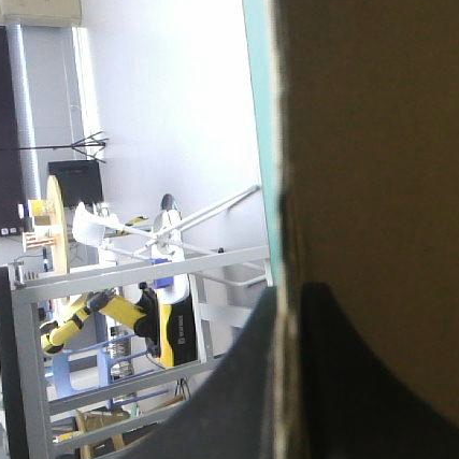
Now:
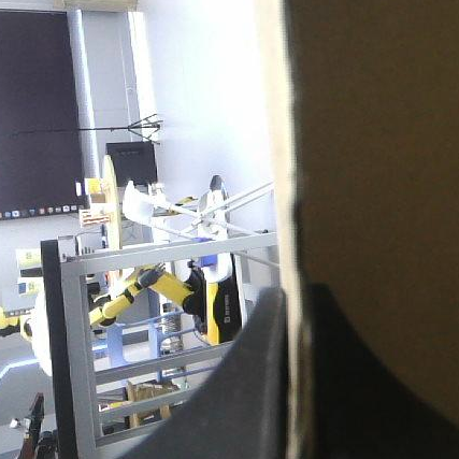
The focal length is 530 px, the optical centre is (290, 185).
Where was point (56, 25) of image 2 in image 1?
out of view
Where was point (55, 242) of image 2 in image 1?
[5, 269]
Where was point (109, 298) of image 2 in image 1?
[56, 324]
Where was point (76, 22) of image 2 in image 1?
[16, 36]
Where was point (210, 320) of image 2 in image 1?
[163, 342]
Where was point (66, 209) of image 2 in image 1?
[4, 231]
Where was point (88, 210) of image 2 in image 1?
[32, 232]
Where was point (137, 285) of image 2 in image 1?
[86, 309]
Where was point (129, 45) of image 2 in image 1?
[72, 61]
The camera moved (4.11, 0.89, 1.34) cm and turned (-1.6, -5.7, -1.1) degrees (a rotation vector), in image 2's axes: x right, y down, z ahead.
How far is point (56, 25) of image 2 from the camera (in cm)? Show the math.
Match in image 1: out of view, so can't triangulate
Depth ≈ 505.6 cm
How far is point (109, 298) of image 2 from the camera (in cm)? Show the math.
Match in image 1: (56, 324)
Lens distortion: small
With the camera's turn undone = (56, 324) rotated by (1.6, 5.7, 1.1) degrees = (116, 300)
Shift in x = 116 - 109 = 7 px, too small to triangulate
Depth ≈ 355.8 cm
